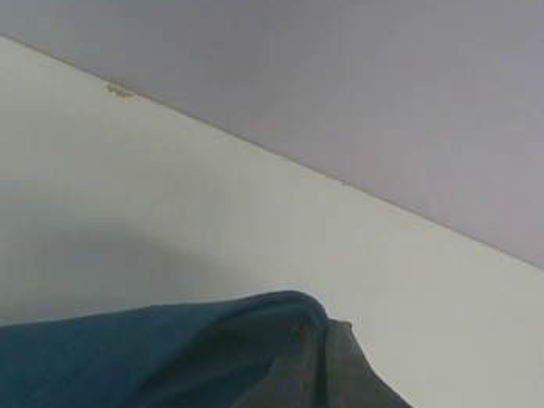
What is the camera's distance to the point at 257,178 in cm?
27.0

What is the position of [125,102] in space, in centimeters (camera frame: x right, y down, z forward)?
(-5.8, -4.0, 25.7)

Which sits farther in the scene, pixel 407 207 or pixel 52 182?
pixel 407 207

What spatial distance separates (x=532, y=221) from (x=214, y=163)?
0.475 feet

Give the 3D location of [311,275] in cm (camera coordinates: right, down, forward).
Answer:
(1.8, 3.2, 26.7)

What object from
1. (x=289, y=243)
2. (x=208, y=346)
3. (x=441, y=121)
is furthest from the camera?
(x=289, y=243)

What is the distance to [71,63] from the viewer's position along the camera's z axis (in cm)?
25.1

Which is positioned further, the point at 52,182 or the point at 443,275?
the point at 443,275

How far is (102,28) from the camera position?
227 millimetres

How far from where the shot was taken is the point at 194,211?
255 millimetres

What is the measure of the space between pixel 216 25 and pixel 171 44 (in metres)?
0.024

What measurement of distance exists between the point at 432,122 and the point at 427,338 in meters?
0.111

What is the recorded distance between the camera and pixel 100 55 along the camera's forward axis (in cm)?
24.2

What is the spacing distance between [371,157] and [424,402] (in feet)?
0.379

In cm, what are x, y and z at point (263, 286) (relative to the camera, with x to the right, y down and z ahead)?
(-0.3, 3.5, 25.7)

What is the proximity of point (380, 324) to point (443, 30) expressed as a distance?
14.2cm

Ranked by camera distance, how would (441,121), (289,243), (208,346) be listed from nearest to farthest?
(208,346) → (441,121) → (289,243)

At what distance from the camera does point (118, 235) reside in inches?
9.49

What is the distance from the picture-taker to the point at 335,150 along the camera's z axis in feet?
0.852

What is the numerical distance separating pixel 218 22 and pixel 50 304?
11.6cm

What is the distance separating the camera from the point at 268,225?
0.265 metres

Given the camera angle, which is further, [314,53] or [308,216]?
[308,216]

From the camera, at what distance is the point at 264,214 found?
10.48 inches
